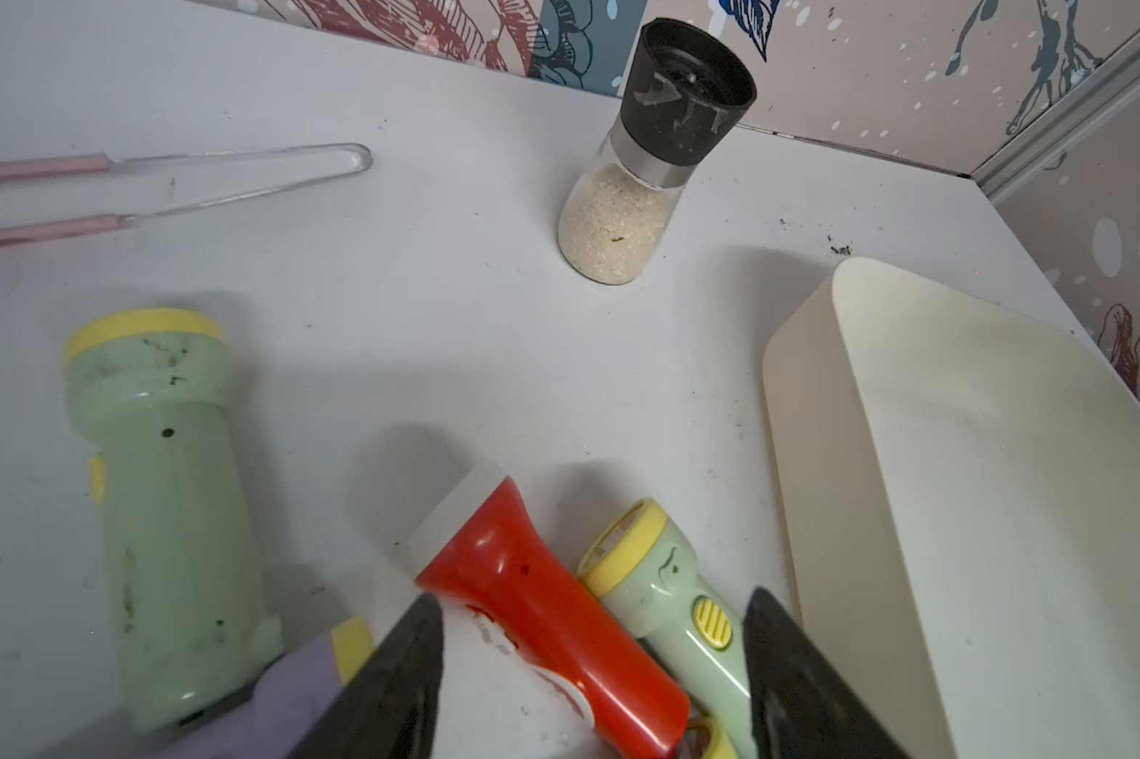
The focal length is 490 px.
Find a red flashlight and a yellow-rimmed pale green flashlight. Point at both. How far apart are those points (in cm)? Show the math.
Red flashlight: at (552, 631), depth ≈ 17.5 cm
Yellow-rimmed pale green flashlight: at (666, 600), depth ≈ 19.2 cm
Offset across the image ≈ 4.3 cm
Depth offset = 19.2 − 17.5 = 1.7 cm
Distance = √(offset across the image² + depth offset²) = √(4.3² + 1.7²) = 4.6 cm
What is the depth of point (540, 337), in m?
0.276
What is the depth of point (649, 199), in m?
0.264
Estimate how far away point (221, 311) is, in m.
0.221
